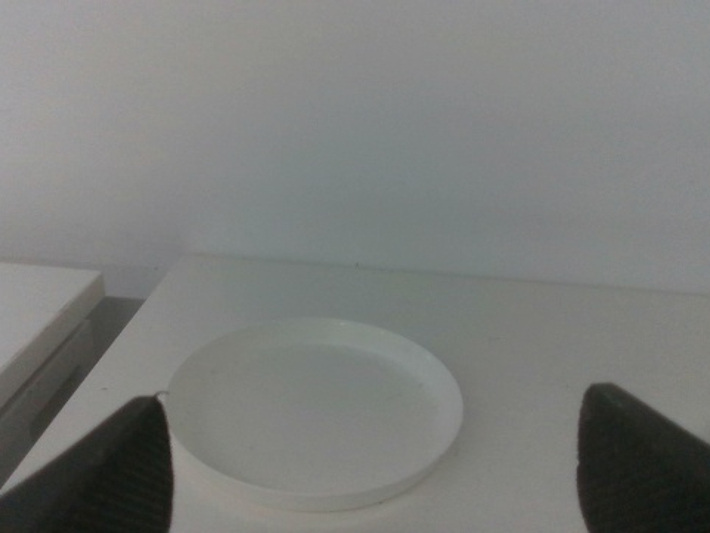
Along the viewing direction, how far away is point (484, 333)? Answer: 53.9 cm
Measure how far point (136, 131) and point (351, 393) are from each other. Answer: 32.8 cm
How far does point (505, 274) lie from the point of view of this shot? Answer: 64.0 cm
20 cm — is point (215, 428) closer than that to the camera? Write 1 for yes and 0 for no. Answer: 0
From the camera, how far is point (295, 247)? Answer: 64.8 cm
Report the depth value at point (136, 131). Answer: 61.1 cm
